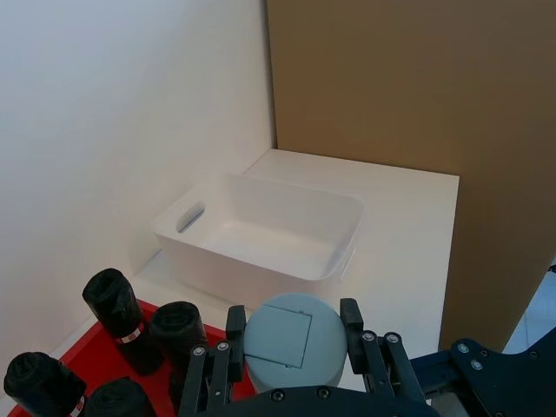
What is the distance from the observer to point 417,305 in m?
0.510

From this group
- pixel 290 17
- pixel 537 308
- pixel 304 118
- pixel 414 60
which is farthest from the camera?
pixel 537 308

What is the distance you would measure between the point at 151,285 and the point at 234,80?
47.5cm

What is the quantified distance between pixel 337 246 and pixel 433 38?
0.464 meters

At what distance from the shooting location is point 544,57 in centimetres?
62.5

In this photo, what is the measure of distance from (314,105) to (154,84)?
43.1 centimetres

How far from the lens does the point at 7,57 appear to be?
1.227ft

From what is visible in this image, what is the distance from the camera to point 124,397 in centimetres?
26.2

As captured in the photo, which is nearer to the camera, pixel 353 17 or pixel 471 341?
pixel 471 341

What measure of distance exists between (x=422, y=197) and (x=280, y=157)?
0.389m

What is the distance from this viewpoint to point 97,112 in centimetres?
48.3

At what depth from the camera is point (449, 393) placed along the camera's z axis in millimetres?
188

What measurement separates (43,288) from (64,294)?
0.037 m

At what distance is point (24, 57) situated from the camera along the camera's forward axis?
38.9 centimetres

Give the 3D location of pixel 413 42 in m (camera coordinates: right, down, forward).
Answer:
(0.276, -0.336, 0.704)

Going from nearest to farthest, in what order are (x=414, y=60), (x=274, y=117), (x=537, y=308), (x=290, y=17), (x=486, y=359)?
1. (x=486, y=359)
2. (x=414, y=60)
3. (x=290, y=17)
4. (x=274, y=117)
5. (x=537, y=308)

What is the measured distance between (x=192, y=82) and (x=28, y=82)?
11.65 inches

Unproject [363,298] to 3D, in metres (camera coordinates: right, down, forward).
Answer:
(0.129, 0.145, 0.528)

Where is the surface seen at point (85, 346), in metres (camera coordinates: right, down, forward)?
(-0.237, 0.173, 0.414)

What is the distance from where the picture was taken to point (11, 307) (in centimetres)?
42.5

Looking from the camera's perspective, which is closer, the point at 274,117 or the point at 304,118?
the point at 304,118

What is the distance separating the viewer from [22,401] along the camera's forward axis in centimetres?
28.8

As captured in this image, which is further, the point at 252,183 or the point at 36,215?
the point at 252,183
